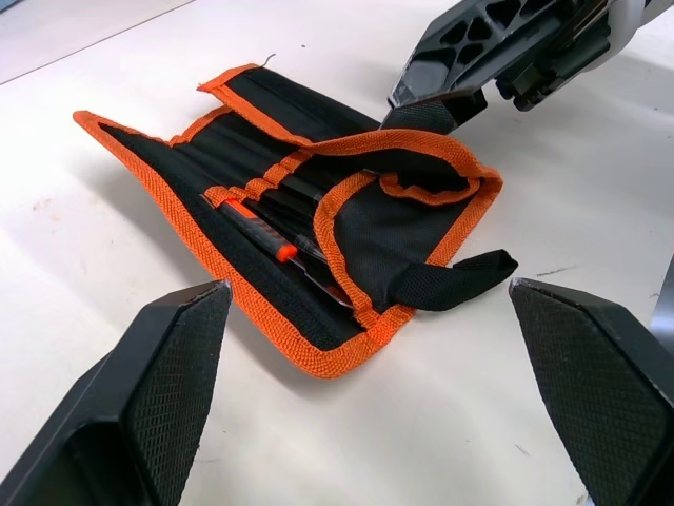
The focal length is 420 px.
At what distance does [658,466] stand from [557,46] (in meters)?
0.163

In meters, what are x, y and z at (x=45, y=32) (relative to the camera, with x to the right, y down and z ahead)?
(-0.225, -0.168, 0.311)

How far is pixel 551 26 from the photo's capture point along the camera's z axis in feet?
0.501

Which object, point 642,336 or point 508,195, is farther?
point 508,195

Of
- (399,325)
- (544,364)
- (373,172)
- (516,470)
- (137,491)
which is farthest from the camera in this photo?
(373,172)

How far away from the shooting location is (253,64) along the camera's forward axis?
0.847 feet

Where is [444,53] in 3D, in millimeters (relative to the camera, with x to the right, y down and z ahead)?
(44, -82, 169)

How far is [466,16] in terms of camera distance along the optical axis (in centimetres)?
16.1

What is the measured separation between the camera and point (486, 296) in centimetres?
16.9

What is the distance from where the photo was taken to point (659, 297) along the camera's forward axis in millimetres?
170

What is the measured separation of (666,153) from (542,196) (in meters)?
0.086

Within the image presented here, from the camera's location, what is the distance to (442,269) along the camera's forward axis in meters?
0.176

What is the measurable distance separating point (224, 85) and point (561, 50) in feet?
0.576

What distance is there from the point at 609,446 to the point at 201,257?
0.481ft

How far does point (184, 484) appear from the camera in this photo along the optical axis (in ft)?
0.243

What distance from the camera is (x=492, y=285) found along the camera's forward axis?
175mm

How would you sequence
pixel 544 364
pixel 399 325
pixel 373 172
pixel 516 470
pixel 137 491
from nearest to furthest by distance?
pixel 137 491
pixel 544 364
pixel 516 470
pixel 399 325
pixel 373 172

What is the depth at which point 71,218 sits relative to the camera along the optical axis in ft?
0.630

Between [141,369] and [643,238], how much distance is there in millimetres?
215

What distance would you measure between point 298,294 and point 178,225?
2.37 inches

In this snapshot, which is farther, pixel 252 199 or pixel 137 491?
pixel 252 199

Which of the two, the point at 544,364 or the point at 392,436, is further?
the point at 392,436

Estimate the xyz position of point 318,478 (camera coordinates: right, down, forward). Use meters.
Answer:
(-0.006, 0.072, 0.130)
